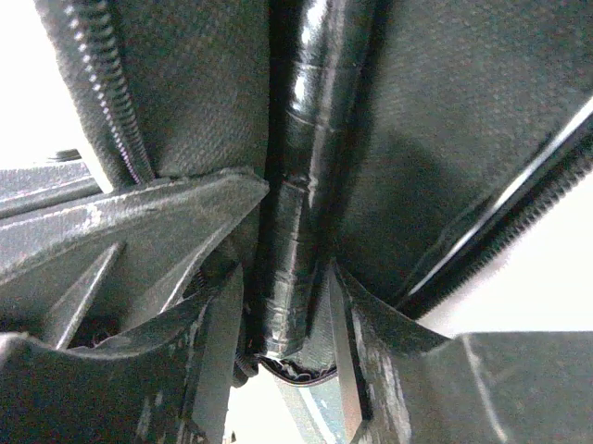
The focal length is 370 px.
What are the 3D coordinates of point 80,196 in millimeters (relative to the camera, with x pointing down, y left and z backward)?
(-6, 49, -80)

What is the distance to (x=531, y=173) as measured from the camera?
0.08 m

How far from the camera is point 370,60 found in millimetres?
101

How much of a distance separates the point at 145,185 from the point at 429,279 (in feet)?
0.30

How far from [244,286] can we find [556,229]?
0.11 meters

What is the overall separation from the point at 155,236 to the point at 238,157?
0.03m

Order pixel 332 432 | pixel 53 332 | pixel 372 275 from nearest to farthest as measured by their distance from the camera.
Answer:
1. pixel 53 332
2. pixel 372 275
3. pixel 332 432

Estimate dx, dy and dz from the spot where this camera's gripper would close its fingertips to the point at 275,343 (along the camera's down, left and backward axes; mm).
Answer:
(33, 4, -12)

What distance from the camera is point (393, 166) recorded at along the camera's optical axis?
0.363ft

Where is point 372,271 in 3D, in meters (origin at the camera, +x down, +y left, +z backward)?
(0.018, -0.027, -0.135)

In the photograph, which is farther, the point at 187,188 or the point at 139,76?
the point at 187,188

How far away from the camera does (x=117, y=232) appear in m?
0.08

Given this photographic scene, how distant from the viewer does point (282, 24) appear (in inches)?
3.48

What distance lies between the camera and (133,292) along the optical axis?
104 mm

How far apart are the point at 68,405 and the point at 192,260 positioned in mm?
58

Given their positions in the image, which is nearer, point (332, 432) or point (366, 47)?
point (366, 47)

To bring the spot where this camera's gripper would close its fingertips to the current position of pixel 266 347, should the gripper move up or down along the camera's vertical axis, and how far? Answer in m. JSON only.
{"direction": "down", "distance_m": 0.036}

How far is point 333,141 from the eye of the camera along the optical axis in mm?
107

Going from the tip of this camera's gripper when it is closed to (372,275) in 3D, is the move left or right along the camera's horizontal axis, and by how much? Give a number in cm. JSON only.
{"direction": "right", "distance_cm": 3.3}

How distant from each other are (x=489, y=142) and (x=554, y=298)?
0.04 meters

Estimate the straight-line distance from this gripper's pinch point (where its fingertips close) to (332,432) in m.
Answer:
0.15

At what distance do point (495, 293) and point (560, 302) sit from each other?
0.02 metres

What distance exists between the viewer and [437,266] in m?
0.11

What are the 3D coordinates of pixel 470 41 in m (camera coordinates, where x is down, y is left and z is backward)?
(-0.042, -0.040, -0.083)

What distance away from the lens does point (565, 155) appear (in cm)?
7.4

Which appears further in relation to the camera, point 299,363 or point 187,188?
point 299,363

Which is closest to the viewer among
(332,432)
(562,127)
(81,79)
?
(81,79)
